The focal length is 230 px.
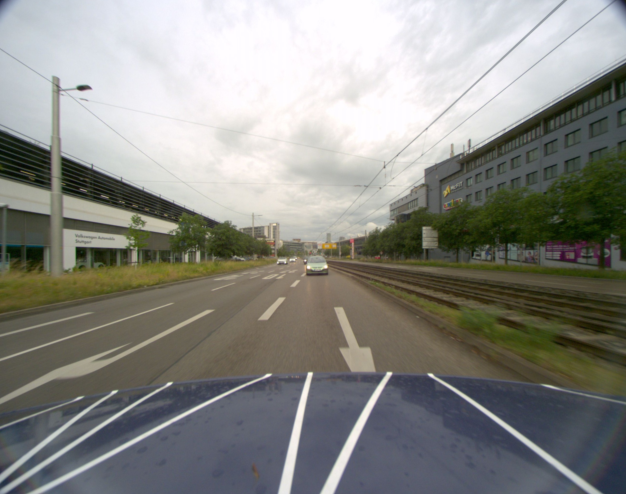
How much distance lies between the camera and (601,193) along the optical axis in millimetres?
17714

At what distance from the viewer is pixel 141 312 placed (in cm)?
735

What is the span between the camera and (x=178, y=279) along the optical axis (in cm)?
1535

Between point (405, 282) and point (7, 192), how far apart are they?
32251 millimetres

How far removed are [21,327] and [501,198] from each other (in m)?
37.7

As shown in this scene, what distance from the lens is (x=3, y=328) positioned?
5913mm

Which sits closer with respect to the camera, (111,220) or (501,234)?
(501,234)

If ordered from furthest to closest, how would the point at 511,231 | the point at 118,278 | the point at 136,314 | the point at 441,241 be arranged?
the point at 441,241 → the point at 511,231 → the point at 118,278 → the point at 136,314

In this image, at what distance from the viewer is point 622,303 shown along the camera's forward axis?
24.0 feet

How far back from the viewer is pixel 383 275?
1859cm

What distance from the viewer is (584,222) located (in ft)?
60.4

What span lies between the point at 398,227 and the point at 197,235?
1664 inches

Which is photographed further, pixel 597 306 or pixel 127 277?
pixel 127 277

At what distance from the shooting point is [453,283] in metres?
13.8

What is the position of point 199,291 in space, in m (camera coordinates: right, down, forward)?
(-5.69, 2.23, 11.59)

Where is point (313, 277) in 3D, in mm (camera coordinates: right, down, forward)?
(22, 2296, 17511)

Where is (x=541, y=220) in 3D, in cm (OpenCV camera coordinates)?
(1989, -224, 2071)

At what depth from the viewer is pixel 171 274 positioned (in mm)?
16142

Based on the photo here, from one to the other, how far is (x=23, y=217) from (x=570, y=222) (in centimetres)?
4656

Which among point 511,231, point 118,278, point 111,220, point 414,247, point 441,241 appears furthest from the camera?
point 414,247

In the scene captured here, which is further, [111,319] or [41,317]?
[41,317]

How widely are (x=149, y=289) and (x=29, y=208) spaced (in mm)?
19853

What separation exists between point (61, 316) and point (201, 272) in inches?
464
